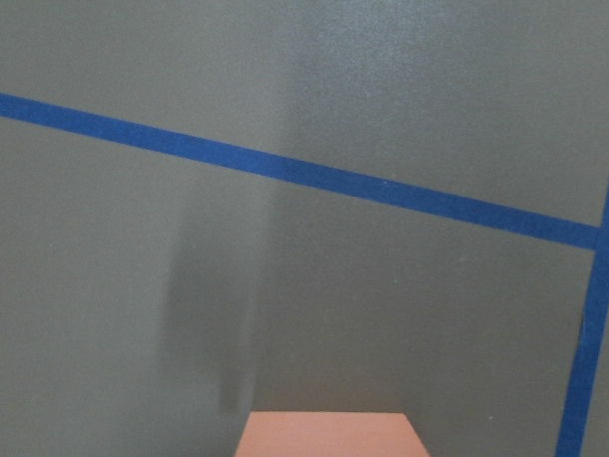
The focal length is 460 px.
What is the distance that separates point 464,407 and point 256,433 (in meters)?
0.09

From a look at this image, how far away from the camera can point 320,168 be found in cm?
19.6

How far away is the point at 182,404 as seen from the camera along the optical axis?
19.0cm

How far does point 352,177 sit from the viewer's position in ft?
0.64

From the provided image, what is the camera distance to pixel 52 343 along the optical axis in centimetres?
19.2

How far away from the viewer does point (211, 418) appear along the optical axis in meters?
0.19

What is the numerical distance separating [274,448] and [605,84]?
19.8 cm

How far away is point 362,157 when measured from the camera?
0.643 feet

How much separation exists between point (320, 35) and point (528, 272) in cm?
13.3

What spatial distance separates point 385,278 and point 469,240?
3.8 centimetres

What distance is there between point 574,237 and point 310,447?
5.36 inches

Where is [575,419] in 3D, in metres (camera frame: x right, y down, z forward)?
(0.111, 0.078, 0.189)

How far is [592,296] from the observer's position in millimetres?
192

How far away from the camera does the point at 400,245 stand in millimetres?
194

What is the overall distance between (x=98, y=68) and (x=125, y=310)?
0.10 meters

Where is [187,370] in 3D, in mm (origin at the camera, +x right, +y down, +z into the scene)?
(-49, 59, 191)

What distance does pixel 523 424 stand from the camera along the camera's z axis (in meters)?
0.19

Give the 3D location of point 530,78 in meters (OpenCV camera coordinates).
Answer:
(0.096, -0.064, 0.198)
